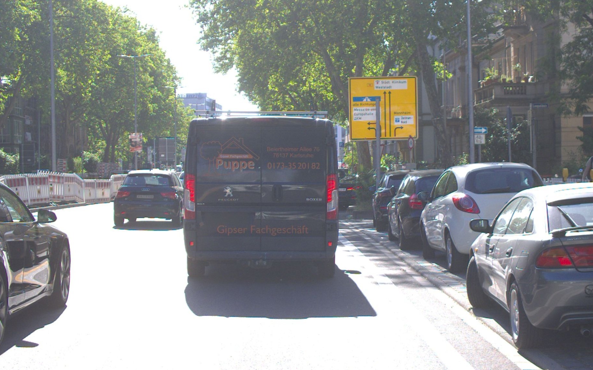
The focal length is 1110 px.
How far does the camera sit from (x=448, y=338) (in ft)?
32.8

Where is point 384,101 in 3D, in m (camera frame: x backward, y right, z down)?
(-54.29, 4.35, -4.10)

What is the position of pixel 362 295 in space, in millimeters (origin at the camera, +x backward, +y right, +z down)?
(-13235, 793, 1320)

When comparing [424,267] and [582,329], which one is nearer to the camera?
[582,329]

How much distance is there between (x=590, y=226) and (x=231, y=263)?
591 centimetres

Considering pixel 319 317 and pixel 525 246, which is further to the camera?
pixel 319 317

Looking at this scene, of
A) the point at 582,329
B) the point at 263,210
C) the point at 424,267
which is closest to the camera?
the point at 582,329

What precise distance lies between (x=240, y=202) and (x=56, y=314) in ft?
11.0

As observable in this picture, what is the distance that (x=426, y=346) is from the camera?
31.4 feet

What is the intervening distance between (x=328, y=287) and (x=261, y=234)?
110 centimetres

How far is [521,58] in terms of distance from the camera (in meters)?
62.7

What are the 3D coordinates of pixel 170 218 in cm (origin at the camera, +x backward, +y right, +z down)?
(-2761, -314, 83)

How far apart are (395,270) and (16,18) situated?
52365 mm

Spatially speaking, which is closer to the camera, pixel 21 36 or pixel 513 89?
pixel 513 89

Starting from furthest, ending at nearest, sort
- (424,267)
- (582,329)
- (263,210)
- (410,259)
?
1. (410,259)
2. (424,267)
3. (263,210)
4. (582,329)

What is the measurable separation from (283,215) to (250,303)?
182 cm

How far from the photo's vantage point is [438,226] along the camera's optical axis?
1700 cm

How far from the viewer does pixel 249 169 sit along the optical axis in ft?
45.6

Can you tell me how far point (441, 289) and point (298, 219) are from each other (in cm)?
200

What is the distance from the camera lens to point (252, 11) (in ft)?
187

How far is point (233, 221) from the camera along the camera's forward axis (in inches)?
548

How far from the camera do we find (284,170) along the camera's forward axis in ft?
45.6

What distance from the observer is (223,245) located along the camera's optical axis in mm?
13913
